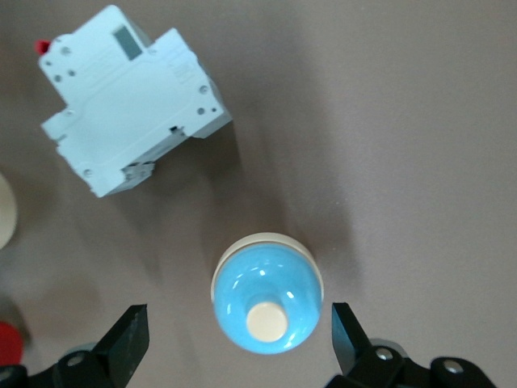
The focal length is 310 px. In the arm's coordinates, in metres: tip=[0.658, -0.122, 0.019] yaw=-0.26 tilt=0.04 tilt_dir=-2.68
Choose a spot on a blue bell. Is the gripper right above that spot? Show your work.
Blue bell: pixel (266, 303)
Going straight down, the gripper lands at: (239, 309)
Offset right in the image ≈ 0.014 m
Offset up in the image ≈ 0.010 m
Image right, in the arm's axes = (cos(yaw), sin(yaw)) = (cos(-0.26), sin(-0.26)) = (0.966, -0.257)
Image up, in the arm's axes = (-sin(yaw), cos(yaw)) = (0.257, 0.966)
Move = offset right · image right + offset up · image up = 0.014 · (0.966, -0.257) + 0.010 · (0.257, 0.966) = (0.016, 0.006) m
Goal = tip + move = (0.658, -0.122) + (0.016, 0.006) = (0.674, -0.116) m
Distance to move = √(0.016² + 0.006²) = 0.017 m
Lined up (within 0.02 m)? 0.017 < 0.02, so yes
